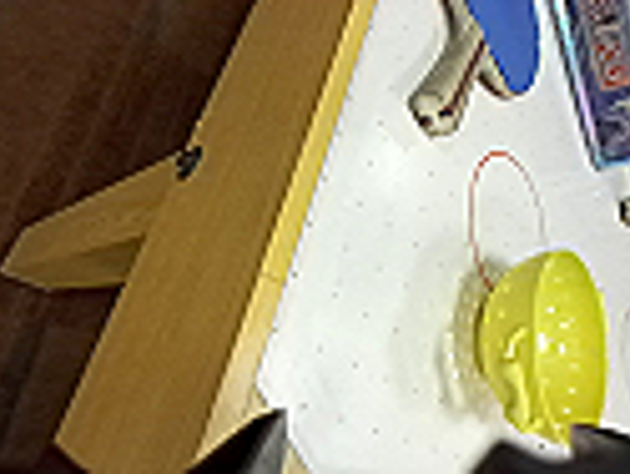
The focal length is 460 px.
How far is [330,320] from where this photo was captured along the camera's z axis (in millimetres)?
219

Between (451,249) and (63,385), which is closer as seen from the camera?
(451,249)

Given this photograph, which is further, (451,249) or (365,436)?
(451,249)

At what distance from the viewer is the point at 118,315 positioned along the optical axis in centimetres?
26.7

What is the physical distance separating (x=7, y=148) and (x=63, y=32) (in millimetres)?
254

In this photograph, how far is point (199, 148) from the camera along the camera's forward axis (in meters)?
0.296

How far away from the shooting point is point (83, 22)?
93.8cm

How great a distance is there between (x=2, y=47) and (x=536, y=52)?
2.896 feet

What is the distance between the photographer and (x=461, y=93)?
10.95 inches

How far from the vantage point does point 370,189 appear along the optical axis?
0.814 ft

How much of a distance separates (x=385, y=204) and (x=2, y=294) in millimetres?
785

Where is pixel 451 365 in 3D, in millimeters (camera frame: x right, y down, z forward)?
(84, 80, 278)

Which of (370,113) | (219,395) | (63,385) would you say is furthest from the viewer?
(63,385)

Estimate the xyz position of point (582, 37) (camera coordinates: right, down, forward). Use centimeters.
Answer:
(28.0, -20.9, 45.7)

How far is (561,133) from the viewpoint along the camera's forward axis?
17.81 inches

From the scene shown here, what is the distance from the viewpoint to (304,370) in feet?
0.673

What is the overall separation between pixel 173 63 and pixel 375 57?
902 mm

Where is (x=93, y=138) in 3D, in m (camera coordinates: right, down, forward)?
(-0.426, -0.190, 0.922)

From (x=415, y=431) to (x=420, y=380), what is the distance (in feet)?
0.089

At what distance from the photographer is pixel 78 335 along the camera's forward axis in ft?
2.823

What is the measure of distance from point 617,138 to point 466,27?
278 millimetres

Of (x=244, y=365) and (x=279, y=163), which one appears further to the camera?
(x=279, y=163)

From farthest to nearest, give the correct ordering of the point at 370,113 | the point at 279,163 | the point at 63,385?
the point at 63,385 → the point at 370,113 → the point at 279,163
